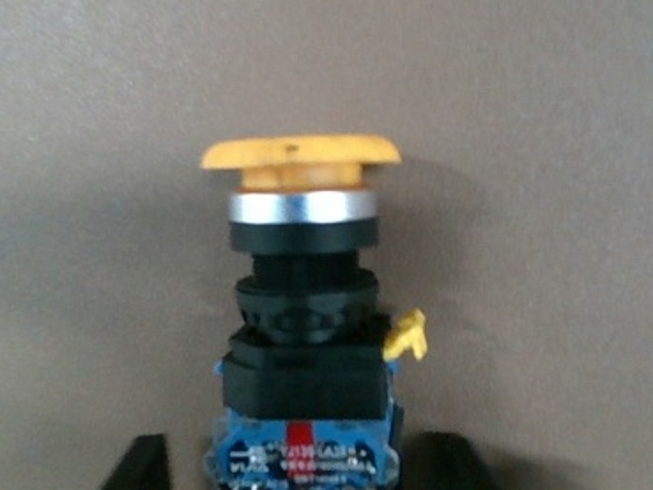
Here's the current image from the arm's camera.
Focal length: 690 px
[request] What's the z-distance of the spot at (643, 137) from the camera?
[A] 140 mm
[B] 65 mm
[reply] A
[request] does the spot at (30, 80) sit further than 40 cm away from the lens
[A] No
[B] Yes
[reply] A
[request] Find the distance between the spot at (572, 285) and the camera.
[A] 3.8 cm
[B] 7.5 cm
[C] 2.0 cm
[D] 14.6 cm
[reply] D
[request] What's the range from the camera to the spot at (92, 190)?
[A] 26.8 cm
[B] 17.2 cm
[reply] B
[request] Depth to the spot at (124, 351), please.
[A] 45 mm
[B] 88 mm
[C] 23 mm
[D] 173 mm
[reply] D
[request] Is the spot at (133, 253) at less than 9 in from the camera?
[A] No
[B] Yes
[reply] B
